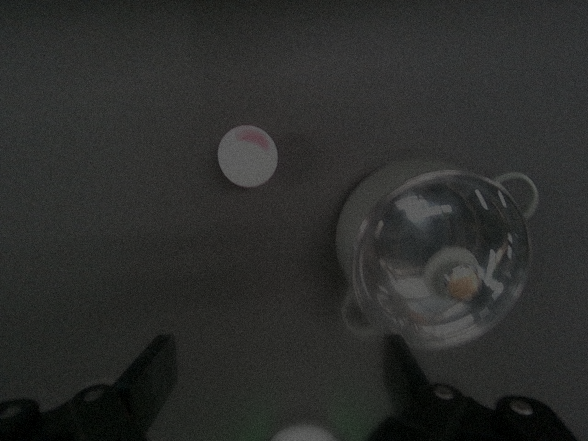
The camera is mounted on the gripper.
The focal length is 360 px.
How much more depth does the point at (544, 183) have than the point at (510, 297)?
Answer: About 0.095 m further away.
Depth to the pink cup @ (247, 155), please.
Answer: Close to 0.520 m.
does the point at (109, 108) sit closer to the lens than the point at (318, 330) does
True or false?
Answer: True
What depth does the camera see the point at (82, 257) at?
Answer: About 0.566 m.
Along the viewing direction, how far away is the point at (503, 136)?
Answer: Around 0.552 m.
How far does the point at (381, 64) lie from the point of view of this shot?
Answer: It's roughly 0.513 m from the lens.
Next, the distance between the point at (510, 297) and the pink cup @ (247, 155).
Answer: ~0.418 m
